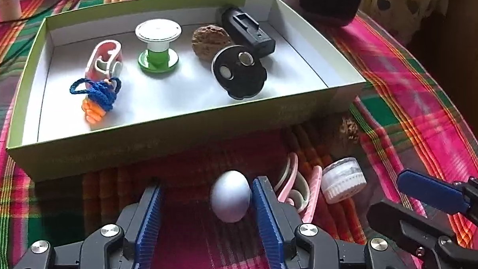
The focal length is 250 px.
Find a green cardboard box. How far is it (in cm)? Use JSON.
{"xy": [48, 115], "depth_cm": 14.7}
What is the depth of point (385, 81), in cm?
23.2
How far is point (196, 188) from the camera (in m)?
0.132
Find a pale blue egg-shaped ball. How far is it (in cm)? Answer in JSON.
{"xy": [231, 192], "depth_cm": 11.4}
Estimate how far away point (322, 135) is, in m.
0.158
